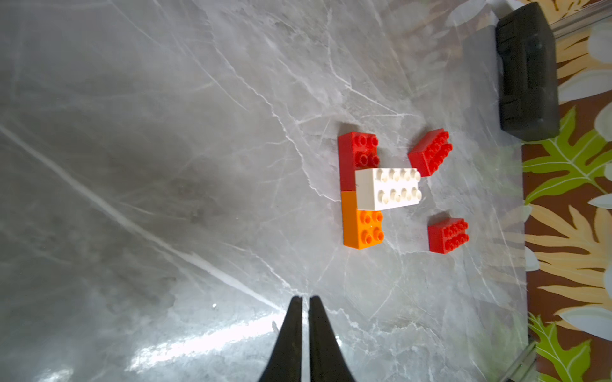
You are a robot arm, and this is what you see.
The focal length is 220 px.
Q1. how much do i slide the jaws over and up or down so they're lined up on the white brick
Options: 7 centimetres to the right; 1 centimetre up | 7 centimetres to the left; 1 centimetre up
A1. 7 centimetres to the right; 1 centimetre up

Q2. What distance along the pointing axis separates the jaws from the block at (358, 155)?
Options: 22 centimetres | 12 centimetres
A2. 12 centimetres

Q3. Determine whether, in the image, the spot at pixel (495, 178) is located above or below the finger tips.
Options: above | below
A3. above

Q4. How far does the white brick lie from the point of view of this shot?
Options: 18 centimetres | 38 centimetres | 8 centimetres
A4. 18 centimetres

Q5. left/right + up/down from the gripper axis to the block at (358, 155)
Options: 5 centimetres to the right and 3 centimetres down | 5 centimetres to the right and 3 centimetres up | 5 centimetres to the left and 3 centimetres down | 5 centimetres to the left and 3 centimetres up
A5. 5 centimetres to the right and 3 centimetres up

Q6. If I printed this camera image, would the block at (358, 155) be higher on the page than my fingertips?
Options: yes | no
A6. yes

